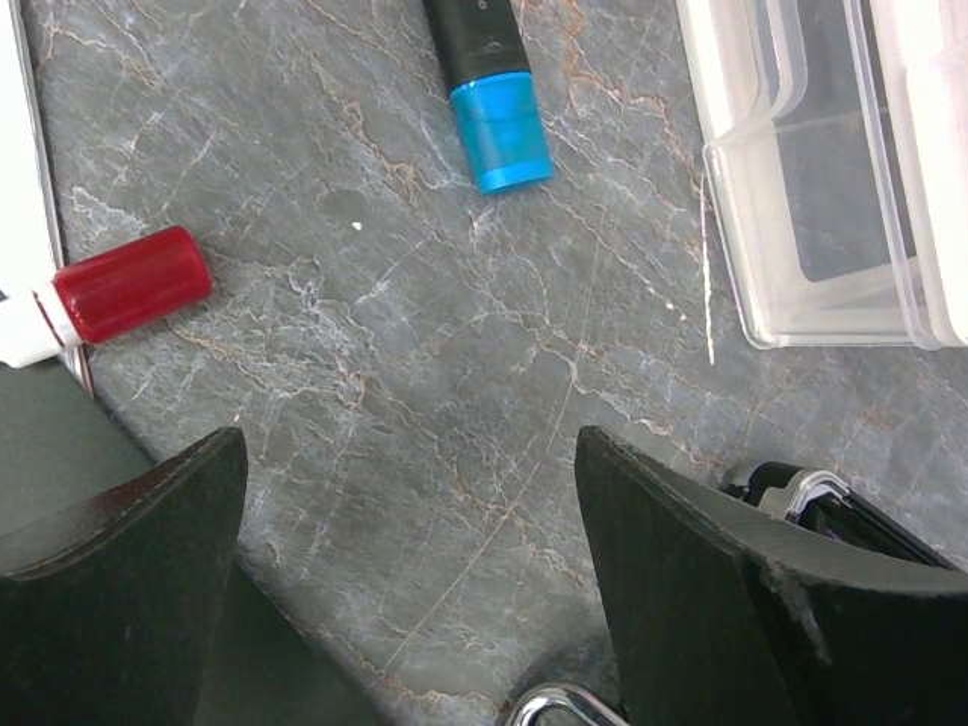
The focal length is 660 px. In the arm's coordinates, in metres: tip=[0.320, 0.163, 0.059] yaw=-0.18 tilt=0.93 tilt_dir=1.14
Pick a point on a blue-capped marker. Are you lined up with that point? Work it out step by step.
Blue-capped marker: pixel (480, 49)
Spot straight below the gripper: (357, 421)
Offset right in the picture ≈ 0.031 m
Offset up in the picture ≈ 0.110 m
Picture right, in the arm's axes = (cos(yaw), sin(yaw)) = (cos(-0.18), sin(-0.18)) = (0.984, -0.179)
Picture up, in the arm's axes = (-sin(yaw), cos(yaw)) = (0.179, 0.984)
Move = offset right × picture right + offset up × picture up = 0.031 × (0.984, -0.179) + 0.110 × (0.179, 0.984) = (0.050, 0.103) m
New position = tip + move = (0.320, 0.163) + (0.050, 0.103) = (0.370, 0.266) m
Distance to move = √(0.050² + 0.103²) = 0.114 m
Lined up (within 0.02 m)? 0.114 ≥ 0.02, so no
